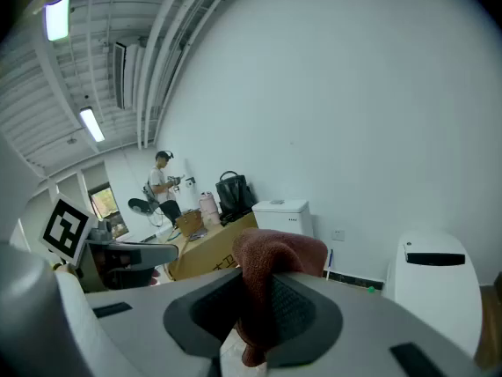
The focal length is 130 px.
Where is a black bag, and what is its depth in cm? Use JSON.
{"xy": [236, 197], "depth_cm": 99.1}
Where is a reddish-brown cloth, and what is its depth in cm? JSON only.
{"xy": [263, 253], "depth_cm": 9.6}
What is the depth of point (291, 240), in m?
0.113
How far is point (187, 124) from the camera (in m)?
1.543
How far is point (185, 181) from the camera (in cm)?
223.7
